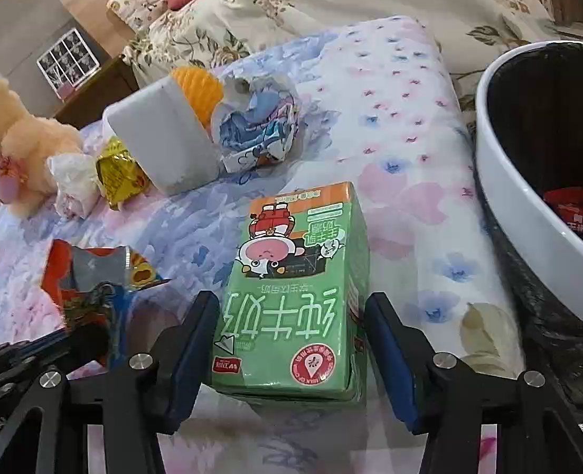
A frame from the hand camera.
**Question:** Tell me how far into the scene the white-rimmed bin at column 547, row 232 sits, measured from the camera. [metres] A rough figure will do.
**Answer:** 0.08 metres

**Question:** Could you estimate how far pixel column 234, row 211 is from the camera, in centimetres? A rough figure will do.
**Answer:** 20 centimetres

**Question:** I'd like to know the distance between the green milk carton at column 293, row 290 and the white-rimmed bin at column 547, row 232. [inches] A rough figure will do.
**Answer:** 4 inches

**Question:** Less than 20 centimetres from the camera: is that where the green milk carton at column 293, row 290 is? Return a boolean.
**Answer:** True

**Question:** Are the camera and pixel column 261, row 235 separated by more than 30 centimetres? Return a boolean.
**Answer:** False

